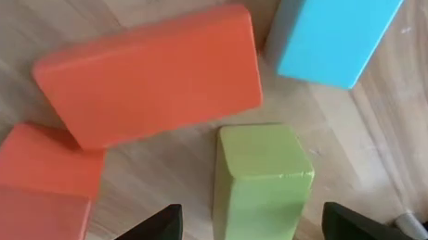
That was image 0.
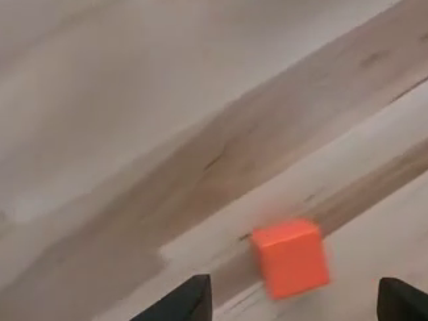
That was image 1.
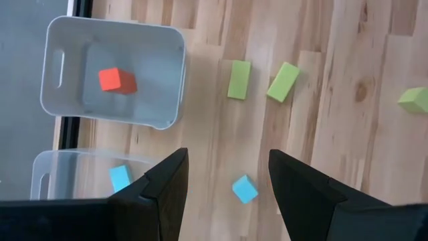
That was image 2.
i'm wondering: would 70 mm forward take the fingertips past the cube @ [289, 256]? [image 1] No.
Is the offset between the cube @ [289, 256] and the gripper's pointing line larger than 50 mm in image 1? No.
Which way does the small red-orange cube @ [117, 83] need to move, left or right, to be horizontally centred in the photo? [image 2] right
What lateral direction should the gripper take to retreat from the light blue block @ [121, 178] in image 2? right
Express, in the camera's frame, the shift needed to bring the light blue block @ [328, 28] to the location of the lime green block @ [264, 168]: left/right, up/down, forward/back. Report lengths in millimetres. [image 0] 16 left, 40 down, 17 forward
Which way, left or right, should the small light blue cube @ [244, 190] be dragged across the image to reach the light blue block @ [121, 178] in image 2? left
